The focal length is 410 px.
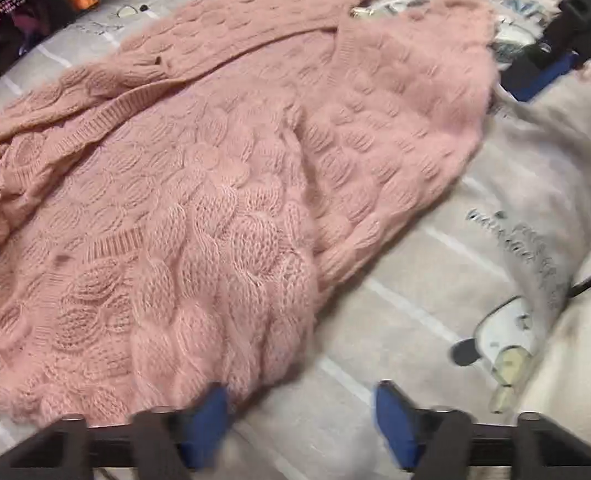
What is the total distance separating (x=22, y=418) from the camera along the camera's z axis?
0.139m

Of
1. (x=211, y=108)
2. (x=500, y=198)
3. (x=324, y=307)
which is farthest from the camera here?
(x=211, y=108)

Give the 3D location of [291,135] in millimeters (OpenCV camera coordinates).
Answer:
(-2, -60, 230)

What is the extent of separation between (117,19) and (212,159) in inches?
10.31

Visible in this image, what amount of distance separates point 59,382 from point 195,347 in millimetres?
65

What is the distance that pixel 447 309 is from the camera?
190 millimetres

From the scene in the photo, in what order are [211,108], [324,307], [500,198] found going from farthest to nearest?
[211,108] > [500,198] > [324,307]

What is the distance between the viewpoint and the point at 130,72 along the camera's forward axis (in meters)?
0.254

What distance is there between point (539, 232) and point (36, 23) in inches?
19.11

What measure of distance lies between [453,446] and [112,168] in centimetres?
22.6

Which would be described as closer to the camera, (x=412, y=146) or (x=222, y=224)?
(x=222, y=224)

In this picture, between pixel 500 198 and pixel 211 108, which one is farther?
pixel 211 108

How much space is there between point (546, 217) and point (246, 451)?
0.706ft

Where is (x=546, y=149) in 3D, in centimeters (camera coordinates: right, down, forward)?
(18.2, -7.2, 25.8)

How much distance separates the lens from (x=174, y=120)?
0.816 ft

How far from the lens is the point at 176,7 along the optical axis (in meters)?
0.340

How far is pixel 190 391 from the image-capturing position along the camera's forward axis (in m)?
0.151

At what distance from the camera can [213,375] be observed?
6.19 inches

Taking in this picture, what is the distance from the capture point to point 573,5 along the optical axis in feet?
0.499

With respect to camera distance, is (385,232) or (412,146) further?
(412,146)

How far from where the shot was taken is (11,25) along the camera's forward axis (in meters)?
0.303

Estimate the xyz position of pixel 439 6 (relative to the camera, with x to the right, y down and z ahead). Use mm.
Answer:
(149, -254, 370)

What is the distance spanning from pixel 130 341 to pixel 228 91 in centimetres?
17.7
